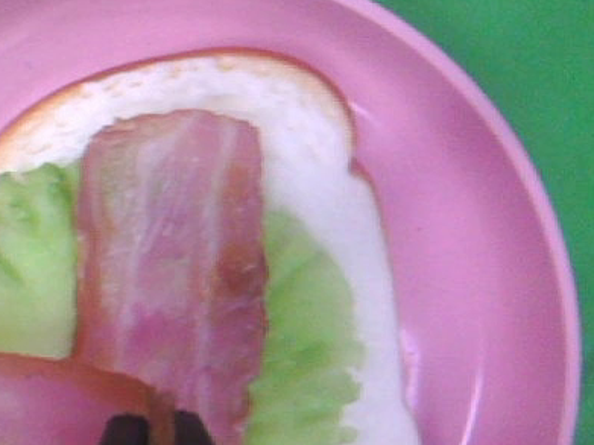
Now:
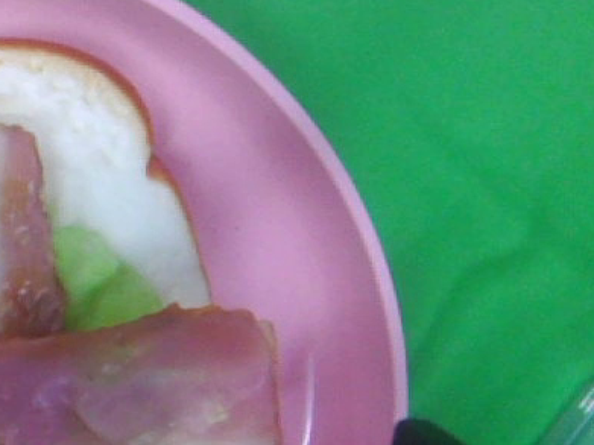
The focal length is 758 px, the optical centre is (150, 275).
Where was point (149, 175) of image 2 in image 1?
[350, 172]
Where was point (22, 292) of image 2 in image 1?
[232, 266]
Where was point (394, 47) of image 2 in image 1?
[586, 71]
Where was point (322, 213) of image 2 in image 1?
[510, 218]
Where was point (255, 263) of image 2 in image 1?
[438, 261]
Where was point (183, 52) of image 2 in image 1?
[393, 64]
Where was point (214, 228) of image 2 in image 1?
[401, 226]
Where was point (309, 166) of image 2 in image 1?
[503, 173]
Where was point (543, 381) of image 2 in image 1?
out of view
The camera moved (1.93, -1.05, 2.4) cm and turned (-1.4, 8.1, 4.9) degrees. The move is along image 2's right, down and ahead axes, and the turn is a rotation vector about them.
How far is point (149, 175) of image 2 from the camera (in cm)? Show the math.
Match in image 1: (350, 172)
Lens distortion: small
Corrected for the turn = (350, 172) rotated by (1.4, -8.1, -4.9) degrees = (229, 144)
Shift in x = 229 − 149 = 80 px
Pixels from centre = 229 − 150 = 79 px
Depth = (focal length × move right − pixels from centre × move ahead) / shift = (758 × 1.93 − 79 × 2.4) / 80 = (1462.94 − 189.6) / 80 = 1273.34 / 80 = 15.9 cm
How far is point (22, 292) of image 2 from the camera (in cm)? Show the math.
Match in image 1: (232, 266)
Lens distortion: small
Corrected for the turn = (232, 266) rotated by (1.4, -8.1, -4.9) degrees = (123, 245)
Shift in x = 123 − 22 = 101 px
Pixels from centre = 123 − 150 = -27 px
Depth = (focal length × move right − pixels from centre × move ahead) / shift = (758 × 1.93 − (-27) × 2.4) / 101 = (1462.94 − (-64.8)) / 101 = 1527.74 / 101 = 15.1 cm
